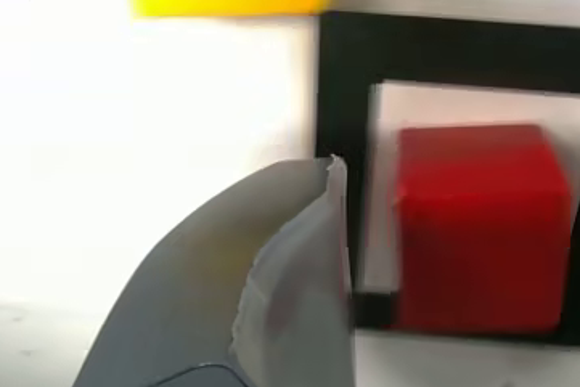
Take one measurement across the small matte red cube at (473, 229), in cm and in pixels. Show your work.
True span ~ 3.9 cm
Opposite edges: (399, 230), (569, 228)
Span in pixels = sqrt((569 - 399)**2 + (230 - 228)**2) = 170 px
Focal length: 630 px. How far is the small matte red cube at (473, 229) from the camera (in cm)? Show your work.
Depth = focal length * true span / span in pixels = 630 * 3.9 / 170 = 14.5 cm
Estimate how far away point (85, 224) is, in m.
0.203
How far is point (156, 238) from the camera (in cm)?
20.3
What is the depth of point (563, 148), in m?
0.176
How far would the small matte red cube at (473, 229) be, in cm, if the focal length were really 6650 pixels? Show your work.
Depth = focal length * true span / span in pixels = 6650 * 3.9 / 170 = 152.6 cm
